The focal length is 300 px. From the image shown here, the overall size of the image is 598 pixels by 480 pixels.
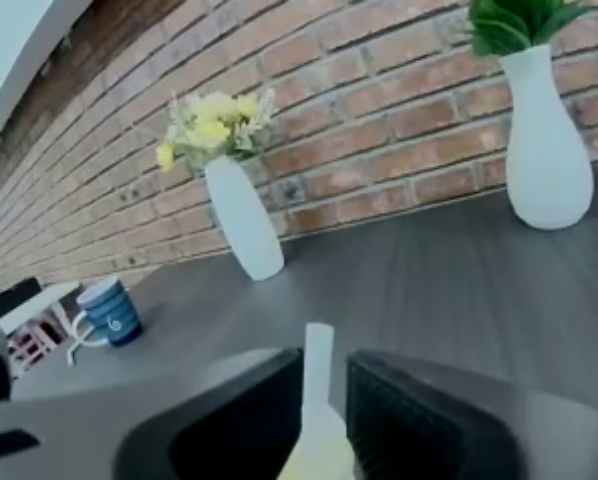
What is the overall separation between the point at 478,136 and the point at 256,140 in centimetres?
35.6

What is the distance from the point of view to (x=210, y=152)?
17.09 inches

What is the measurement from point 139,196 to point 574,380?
89.1cm

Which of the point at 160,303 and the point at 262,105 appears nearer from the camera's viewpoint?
the point at 262,105

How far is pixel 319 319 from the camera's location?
352 millimetres

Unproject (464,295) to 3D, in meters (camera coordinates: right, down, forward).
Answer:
(0.167, 0.060, 0.284)

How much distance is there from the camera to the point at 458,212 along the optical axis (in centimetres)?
44.1

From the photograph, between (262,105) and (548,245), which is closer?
(548,245)

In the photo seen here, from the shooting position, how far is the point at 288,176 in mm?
579

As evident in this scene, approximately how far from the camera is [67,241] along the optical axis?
1040 mm

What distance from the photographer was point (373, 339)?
287 millimetres

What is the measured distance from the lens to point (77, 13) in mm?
517

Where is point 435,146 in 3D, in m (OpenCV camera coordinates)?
(0.226, -0.152, 0.454)

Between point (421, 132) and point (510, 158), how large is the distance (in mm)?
171

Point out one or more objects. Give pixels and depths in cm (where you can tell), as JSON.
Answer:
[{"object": "straw", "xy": [317, 390]}, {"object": "cup", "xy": [111, 313], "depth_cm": 44.6}]

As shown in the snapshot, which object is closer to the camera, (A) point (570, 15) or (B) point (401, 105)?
(A) point (570, 15)

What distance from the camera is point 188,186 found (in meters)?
0.686

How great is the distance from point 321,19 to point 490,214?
41.5cm
